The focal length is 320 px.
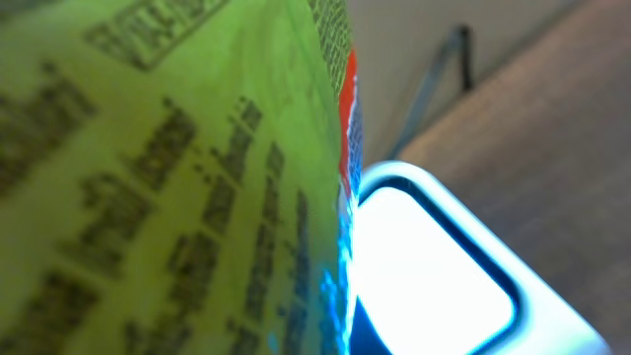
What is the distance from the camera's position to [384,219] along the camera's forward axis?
0.156m

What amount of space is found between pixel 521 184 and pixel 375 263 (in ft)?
0.372

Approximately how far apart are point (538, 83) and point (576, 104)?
27 millimetres

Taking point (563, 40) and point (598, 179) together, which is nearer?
point (598, 179)

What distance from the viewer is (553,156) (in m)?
0.191

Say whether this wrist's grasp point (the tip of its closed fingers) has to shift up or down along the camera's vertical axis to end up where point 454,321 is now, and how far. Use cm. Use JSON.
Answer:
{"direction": "down", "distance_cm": 2.7}

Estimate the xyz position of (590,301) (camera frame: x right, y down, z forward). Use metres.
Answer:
(0.139, 0.062, 0.160)

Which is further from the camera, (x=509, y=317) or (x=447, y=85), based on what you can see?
(x=447, y=85)

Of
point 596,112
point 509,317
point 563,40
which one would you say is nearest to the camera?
point 509,317

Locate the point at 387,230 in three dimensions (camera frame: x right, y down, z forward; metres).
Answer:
(0.035, 0.025, 0.154)

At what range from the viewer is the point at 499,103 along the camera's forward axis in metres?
0.223

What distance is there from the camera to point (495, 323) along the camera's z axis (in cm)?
12.7

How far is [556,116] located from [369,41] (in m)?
0.126

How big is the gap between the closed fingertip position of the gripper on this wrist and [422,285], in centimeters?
7.1

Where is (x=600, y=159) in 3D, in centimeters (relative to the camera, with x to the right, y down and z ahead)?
(15.9, -1.1, 17.7)

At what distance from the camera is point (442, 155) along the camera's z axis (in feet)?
0.774

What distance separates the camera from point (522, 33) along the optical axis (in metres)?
0.229

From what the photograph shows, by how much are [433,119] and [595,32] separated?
10.9 cm

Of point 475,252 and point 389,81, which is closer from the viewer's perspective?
point 475,252

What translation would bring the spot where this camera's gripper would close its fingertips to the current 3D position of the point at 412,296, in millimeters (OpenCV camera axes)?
(45, 20, 50)

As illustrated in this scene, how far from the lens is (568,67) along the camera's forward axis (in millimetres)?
203

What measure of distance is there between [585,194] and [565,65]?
0.287 feet

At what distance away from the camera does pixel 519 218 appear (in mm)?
191

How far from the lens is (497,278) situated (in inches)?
5.12

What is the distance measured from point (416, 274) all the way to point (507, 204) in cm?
9.4

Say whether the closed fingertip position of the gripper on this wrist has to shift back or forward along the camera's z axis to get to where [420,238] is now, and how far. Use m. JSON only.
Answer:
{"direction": "forward", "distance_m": 0.052}

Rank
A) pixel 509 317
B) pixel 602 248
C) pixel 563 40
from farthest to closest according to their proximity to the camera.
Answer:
pixel 563 40 → pixel 602 248 → pixel 509 317
